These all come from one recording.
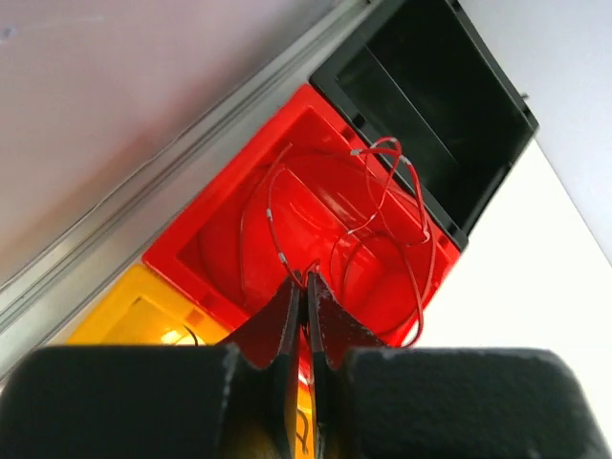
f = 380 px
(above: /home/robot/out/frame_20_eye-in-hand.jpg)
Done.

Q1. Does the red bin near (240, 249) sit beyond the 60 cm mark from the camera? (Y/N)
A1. N

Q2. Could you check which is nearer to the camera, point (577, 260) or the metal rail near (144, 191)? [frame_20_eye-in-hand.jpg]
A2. metal rail near (144, 191)

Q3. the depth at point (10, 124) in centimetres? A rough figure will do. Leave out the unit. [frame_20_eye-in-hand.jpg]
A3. 21

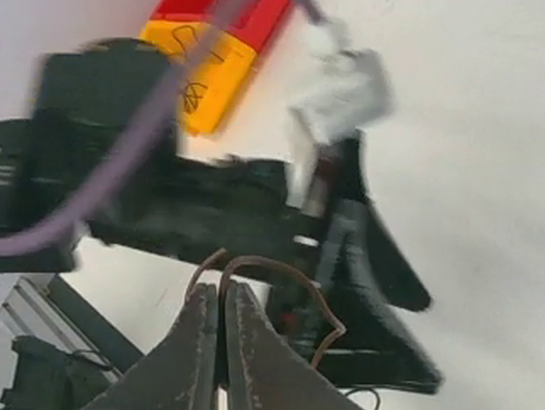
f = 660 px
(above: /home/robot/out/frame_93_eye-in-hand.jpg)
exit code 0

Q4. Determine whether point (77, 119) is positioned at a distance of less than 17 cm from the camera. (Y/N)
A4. N

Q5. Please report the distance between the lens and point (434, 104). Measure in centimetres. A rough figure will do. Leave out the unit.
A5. 64

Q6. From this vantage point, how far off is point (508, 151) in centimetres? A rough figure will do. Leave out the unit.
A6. 57

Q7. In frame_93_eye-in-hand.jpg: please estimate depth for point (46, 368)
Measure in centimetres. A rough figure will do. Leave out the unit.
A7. 60

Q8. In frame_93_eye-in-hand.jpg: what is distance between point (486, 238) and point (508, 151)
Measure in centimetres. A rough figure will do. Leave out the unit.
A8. 8

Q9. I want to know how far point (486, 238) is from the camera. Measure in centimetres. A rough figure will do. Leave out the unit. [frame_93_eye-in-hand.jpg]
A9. 54

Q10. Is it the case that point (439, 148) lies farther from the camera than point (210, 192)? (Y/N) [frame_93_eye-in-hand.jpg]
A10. Y

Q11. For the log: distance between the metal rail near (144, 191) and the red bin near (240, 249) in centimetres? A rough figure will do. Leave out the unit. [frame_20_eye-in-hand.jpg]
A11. 7

